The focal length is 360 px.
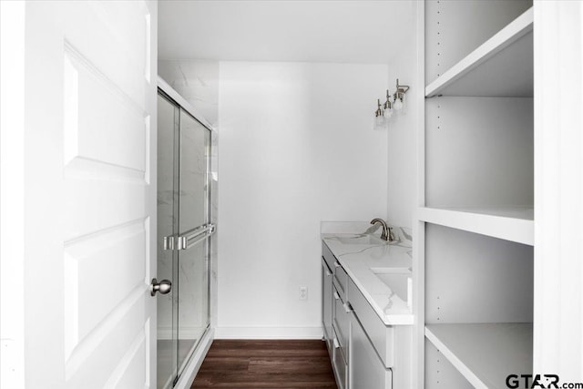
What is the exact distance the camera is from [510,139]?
1.10 meters

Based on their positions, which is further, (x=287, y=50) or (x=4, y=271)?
(x=287, y=50)

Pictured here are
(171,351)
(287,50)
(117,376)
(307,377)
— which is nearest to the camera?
(117,376)

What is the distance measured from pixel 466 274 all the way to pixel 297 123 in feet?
7.59

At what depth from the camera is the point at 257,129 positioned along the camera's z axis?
10.4ft

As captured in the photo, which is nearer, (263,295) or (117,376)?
(117,376)

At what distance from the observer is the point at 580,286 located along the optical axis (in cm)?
50

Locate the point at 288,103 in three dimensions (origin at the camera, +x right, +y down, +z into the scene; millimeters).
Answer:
(-28, -809, 3170)

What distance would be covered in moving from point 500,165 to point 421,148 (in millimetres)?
252

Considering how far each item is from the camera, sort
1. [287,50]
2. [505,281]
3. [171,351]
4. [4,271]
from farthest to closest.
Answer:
[287,50] > [171,351] > [505,281] > [4,271]

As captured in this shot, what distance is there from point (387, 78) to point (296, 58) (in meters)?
0.83

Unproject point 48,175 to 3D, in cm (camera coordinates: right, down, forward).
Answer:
(-38, -3, 56)

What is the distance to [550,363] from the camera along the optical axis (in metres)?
0.52

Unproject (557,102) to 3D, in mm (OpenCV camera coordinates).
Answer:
(383, -133, 515)

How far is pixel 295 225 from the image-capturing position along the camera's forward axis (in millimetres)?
3189

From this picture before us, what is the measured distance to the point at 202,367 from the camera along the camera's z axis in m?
2.61

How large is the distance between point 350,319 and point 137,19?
5.10 feet

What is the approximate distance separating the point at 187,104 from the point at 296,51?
1.11 metres

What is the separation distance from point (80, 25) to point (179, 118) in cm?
157

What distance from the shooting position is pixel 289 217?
3.19 metres

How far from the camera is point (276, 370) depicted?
2.56 meters

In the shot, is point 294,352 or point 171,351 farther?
point 294,352

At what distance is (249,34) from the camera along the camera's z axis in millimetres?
2621
